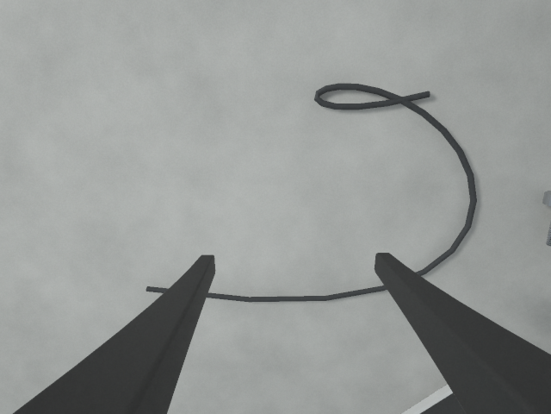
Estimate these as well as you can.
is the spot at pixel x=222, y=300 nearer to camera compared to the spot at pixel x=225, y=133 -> no
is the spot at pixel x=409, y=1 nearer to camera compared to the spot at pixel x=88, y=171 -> yes
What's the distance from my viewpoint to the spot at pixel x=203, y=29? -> Measured from the camera, the spot at pixel x=203, y=29 is 6.6 inches away.
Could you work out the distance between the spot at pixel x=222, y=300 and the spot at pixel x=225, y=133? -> The 3D distance between the spot at pixel x=222, y=300 and the spot at pixel x=225, y=133 comes to 4.9 inches.
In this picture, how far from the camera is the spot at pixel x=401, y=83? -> Looking through the camera, the spot at pixel x=401, y=83 is about 6.9 inches away.
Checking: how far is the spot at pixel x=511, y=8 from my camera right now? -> From the lens, the spot at pixel x=511, y=8 is about 6.4 inches away.
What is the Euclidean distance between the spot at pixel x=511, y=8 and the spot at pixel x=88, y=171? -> Going straight from the spot at pixel x=511, y=8 to the spot at pixel x=88, y=171 covers 11.0 inches.
